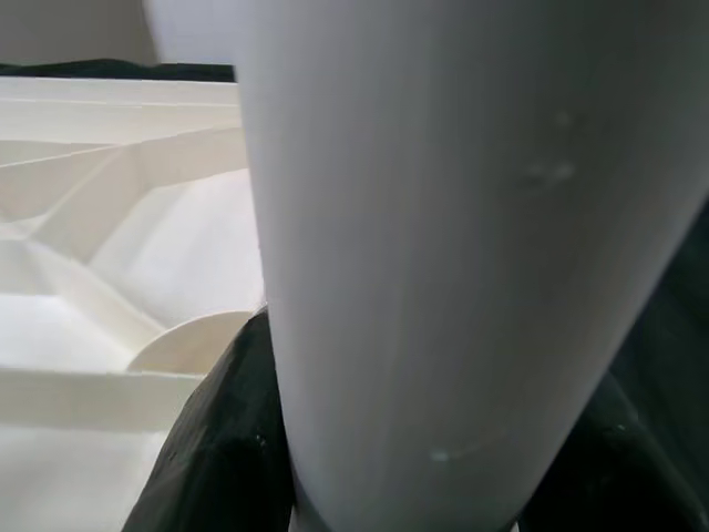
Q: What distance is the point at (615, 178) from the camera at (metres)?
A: 0.043
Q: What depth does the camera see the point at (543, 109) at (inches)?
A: 1.6
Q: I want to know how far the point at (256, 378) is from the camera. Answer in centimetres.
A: 6.3
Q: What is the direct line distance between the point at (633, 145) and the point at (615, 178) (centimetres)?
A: 0.3
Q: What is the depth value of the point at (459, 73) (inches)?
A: 1.5
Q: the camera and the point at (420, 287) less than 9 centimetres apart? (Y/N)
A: Y.
